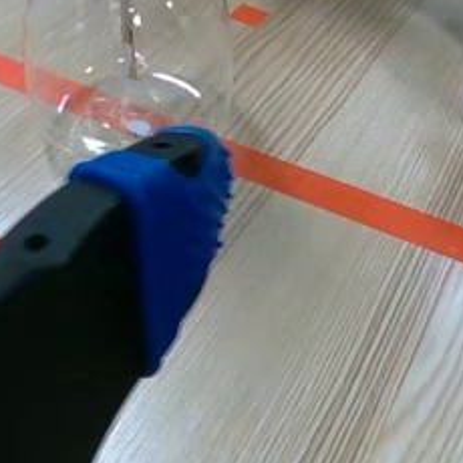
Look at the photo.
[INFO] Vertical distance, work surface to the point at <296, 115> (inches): 0.0
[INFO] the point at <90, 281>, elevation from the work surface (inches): 6.9
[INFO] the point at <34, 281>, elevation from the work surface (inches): 7.2
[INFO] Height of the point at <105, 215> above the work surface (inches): 7.1
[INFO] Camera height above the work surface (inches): 10.0
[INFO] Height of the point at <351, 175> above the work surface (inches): 0.0
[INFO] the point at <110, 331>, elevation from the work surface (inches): 6.5
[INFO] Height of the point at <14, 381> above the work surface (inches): 7.0
